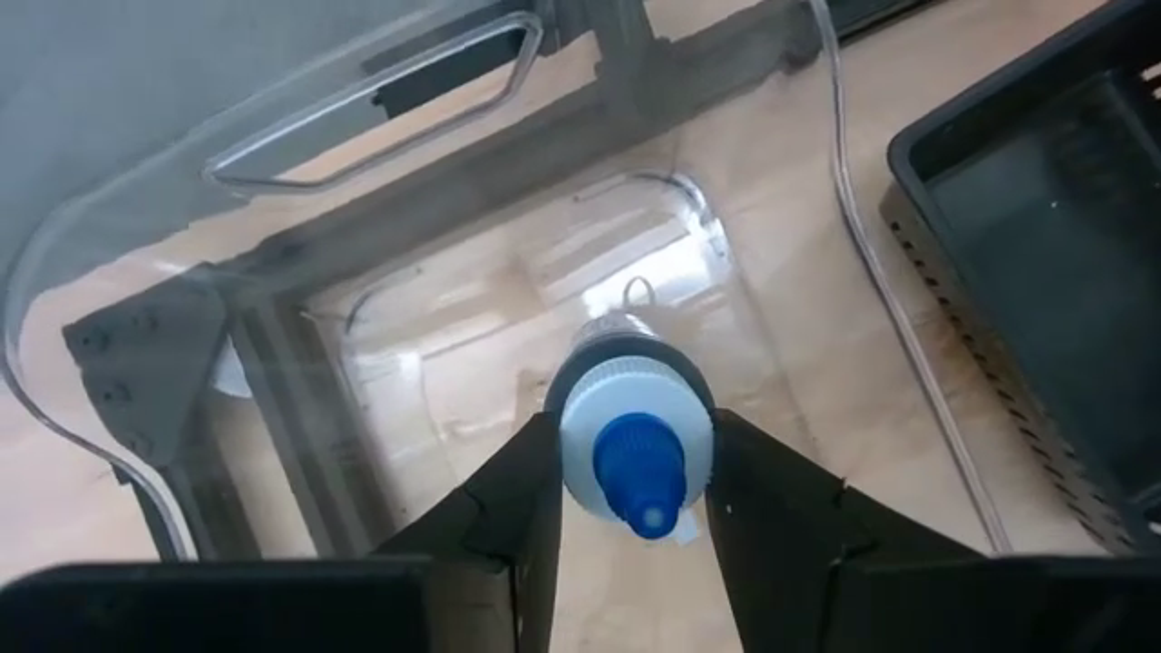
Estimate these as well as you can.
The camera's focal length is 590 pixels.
For a two-finger grasp, how wide is the blue cap?
1.3 cm

The blue cap is how far from the camera?
1. 8.8 cm
2. 13.3 cm
3. 20.1 cm
1

How far is the white collar from where the picture was taken?
1. 32.9 cm
2. 9.5 cm
3. 5.1 cm
4. 17.7 cm
2

